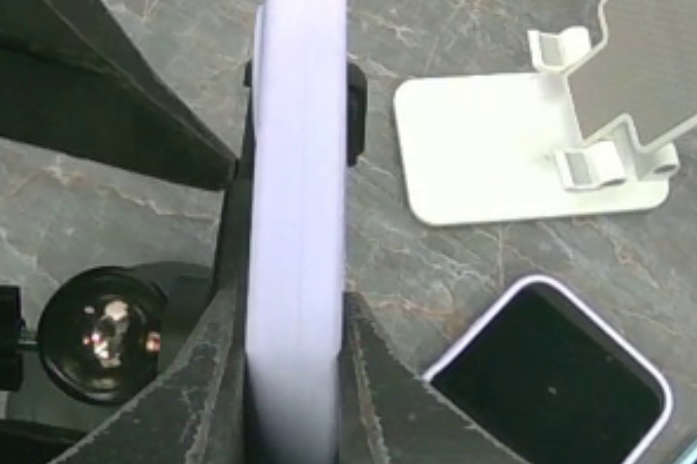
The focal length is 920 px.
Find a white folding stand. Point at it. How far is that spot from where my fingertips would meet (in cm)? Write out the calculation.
Where the fingertips would meet: at (294, 314), depth ≈ 14.9 cm
White folding stand: at (469, 137), depth ≈ 38.4 cm
Forward = object depth − fingertip depth = 38.4 − 14.9 = 23.5 cm
Right of the fingertips ≈ 7.0 cm
Down from the fingertips ≈ -4.1 cm
Distance = √(forward² + right² + down²) = √(23.5² + 7.0² + (-4.1)²) = 24.9 cm
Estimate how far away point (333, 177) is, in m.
0.120
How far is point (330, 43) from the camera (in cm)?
12.8
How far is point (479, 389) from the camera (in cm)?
34.1
